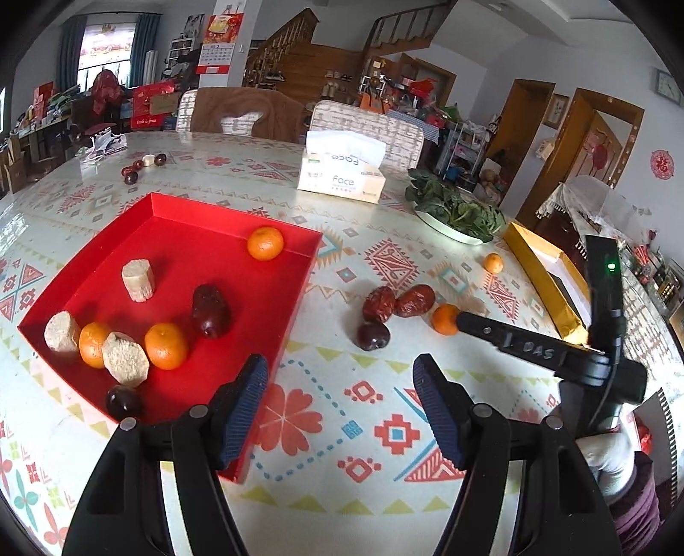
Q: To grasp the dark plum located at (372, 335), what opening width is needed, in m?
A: Roughly 0.029 meters.
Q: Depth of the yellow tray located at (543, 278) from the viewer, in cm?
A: Maybe 38.2 centimeters.
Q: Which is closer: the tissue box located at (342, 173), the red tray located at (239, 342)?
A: The red tray is nearer the lens.
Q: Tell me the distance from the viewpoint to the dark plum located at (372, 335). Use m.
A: The camera is 0.211 meters from the dark plum located at (372, 335).
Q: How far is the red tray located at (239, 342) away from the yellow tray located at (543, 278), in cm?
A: About 49.5 centimeters, straight-line.
